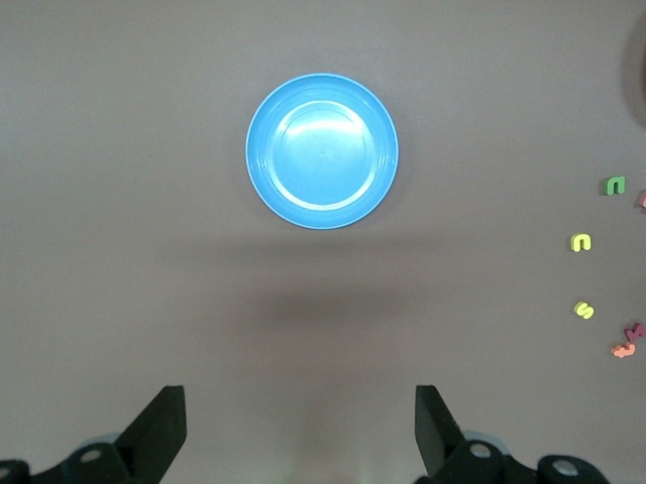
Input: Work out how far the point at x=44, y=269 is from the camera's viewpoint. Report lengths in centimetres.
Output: 57 cm
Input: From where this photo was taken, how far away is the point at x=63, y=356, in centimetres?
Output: 60 cm
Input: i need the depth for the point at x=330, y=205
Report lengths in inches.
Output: 21 in
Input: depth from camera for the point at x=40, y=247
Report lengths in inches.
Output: 22 in
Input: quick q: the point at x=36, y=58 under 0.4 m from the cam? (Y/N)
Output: N
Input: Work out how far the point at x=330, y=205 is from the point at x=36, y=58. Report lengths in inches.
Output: 17 in
